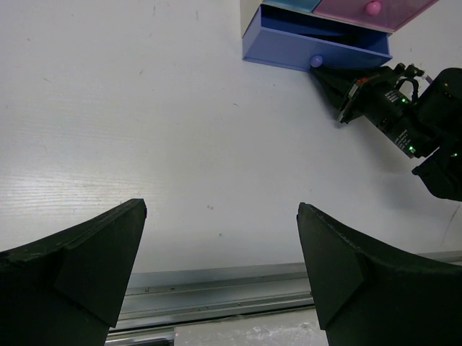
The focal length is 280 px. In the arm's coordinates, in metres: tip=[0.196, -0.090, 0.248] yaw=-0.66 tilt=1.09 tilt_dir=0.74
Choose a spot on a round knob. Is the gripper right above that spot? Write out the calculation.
Round knob: at (374, 11)
Spot straight below the gripper: (169, 218)
Offset right in the image ≈ 0.244 m
Offset up in the image ≈ 0.279 m
Image right, in the arm's axes = (cos(yaw), sin(yaw)) = (cos(-0.66), sin(-0.66)) = (0.790, -0.613)
Image up, in the arm's axes = (-sin(yaw), cos(yaw)) = (0.613, 0.790)
Move = offset right * image right + offset up * image up = 0.244 * (0.790, -0.613) + 0.279 * (0.613, 0.790) = (0.364, 0.071) m
Target = tip + move = (0.196, -0.090) + (0.364, 0.071) = (0.560, -0.019) m
Length of the move = sqrt(0.364^2 + 0.071^2) = 0.371 m
Lined up (within 0.02 m)? 0.371 >= 0.02, so no
